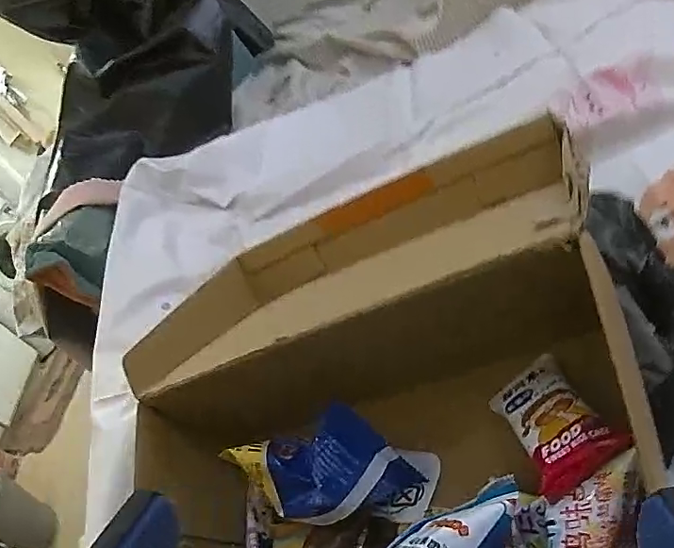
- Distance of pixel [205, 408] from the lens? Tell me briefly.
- The camera sees pixel [205, 408] at a depth of 0.353 m.
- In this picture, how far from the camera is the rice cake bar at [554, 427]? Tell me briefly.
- The rice cake bar at [554, 427] sits 0.237 m from the camera.
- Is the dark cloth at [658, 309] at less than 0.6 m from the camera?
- Yes
